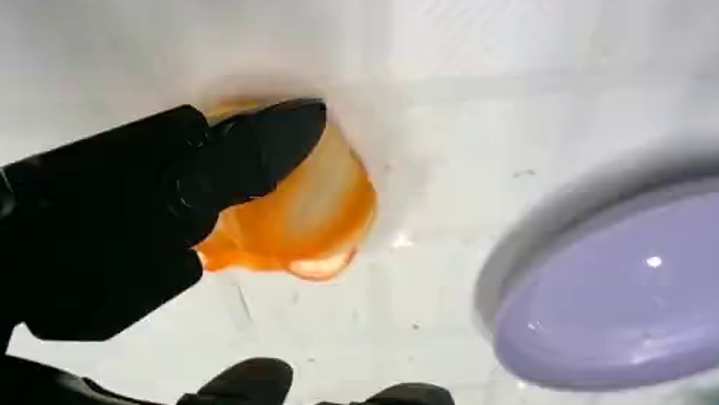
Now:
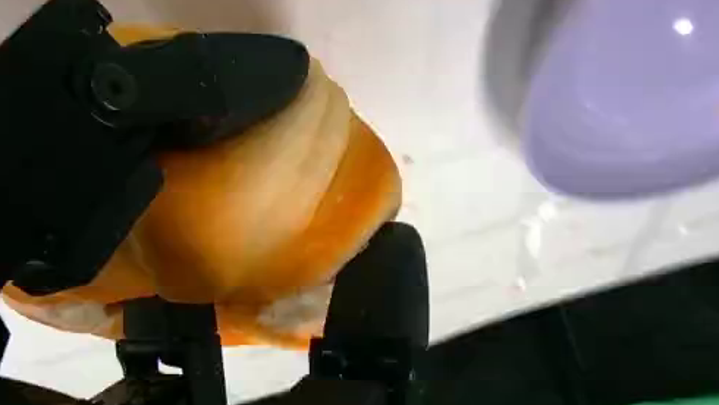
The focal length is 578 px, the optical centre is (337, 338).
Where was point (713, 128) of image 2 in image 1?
[622, 354]
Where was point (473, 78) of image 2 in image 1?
[469, 290]
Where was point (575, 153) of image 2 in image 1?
[528, 350]
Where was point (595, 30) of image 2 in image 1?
[545, 281]
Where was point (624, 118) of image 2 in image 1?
[563, 334]
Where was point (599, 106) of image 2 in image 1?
[546, 324]
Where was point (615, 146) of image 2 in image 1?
[556, 351]
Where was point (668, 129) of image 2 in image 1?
[592, 348]
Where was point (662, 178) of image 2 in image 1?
[586, 380]
